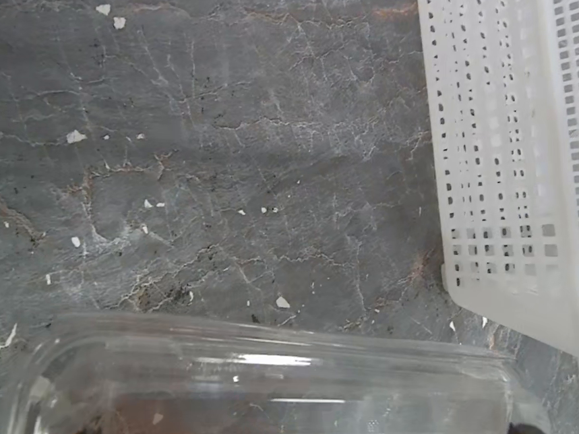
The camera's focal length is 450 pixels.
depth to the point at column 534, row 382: 16.1 in
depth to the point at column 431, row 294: 12.5 in
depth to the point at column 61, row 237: 6.9 in
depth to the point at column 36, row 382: 6.6 in
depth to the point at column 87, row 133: 7.2 in
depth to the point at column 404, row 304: 11.8 in
